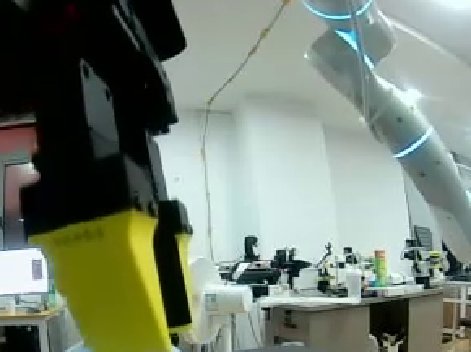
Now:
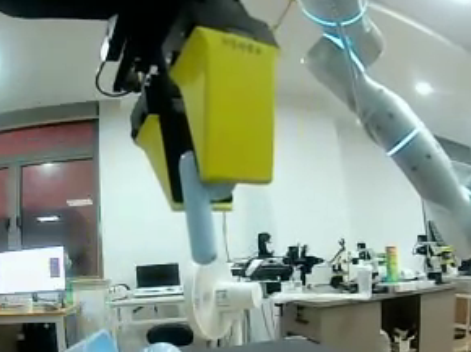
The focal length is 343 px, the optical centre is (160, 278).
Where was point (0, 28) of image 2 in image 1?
out of view
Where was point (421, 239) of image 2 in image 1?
[409, 243]
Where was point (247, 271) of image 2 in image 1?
[234, 275]
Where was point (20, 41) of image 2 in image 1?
hidden
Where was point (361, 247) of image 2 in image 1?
[347, 251]
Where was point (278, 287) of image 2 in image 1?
[265, 291]
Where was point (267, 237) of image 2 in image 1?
[254, 240]
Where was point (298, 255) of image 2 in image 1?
[285, 258]
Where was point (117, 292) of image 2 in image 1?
hidden
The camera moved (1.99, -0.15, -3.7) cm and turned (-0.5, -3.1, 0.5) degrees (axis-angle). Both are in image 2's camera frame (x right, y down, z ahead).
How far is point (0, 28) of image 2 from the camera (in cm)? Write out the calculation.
In image 1: out of view, so can't triangulate
Estimated depth ≈ 154.2 cm
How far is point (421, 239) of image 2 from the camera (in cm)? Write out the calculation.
In image 1: (409, 243)
Lens distortion: too large to triangulate
Estimated depth ≈ 170.5 cm
